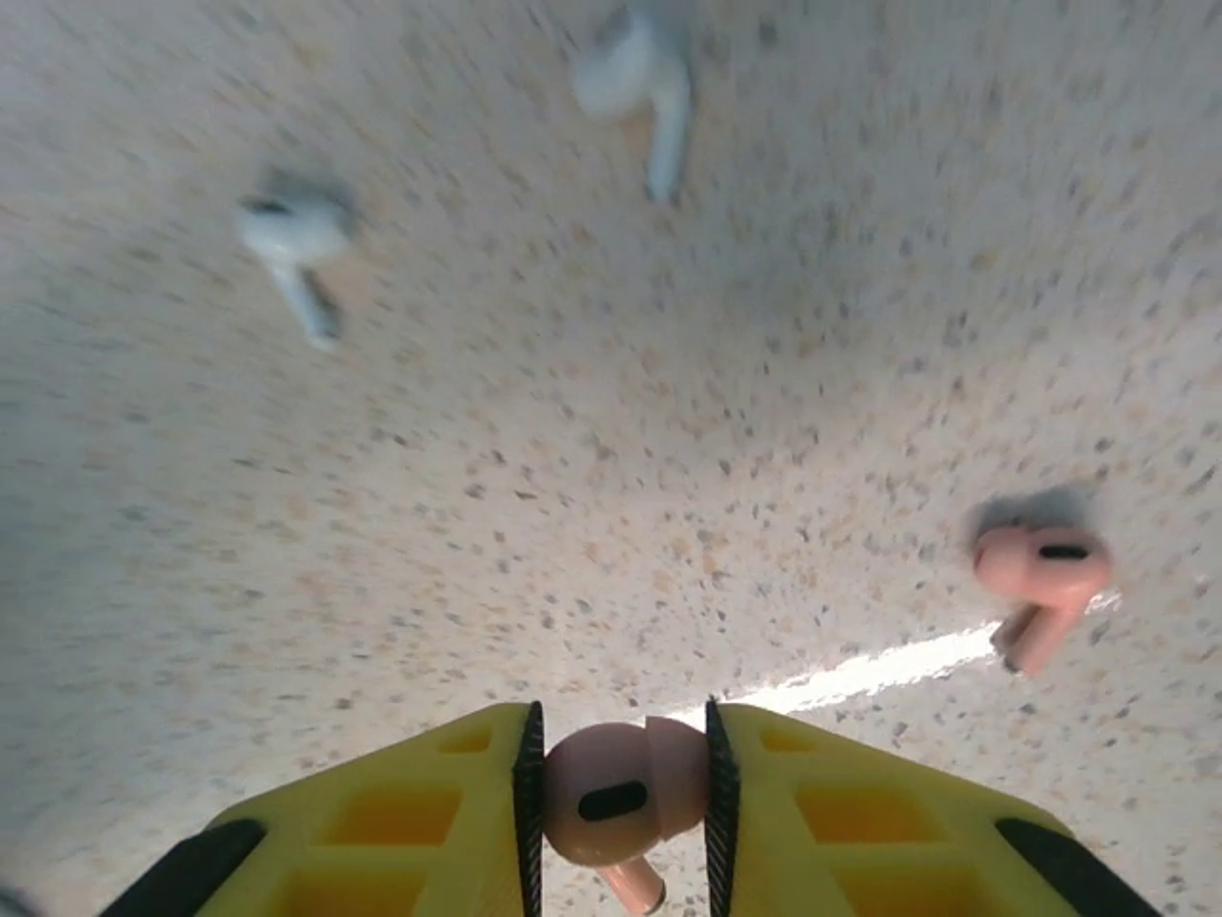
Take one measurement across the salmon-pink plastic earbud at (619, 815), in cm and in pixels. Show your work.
Actual span ~ 1.8 cm
Edges: (545, 815), (703, 815)
Span in pixels = 703 - 545 = 158 px
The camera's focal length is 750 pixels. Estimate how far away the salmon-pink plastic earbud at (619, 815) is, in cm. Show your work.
Distance from the camera = focal length * actual span / span in pixels = 750 * 1.8 / 158 = 8.5 cm
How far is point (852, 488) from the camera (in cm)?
15.3
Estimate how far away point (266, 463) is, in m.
0.182
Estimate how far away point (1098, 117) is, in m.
0.130
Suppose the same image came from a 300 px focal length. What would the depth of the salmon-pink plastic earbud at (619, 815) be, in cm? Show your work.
Distance from the camera = focal length * actual span / span in pixels = 300 * 1.8 / 158 = 3.4 cm
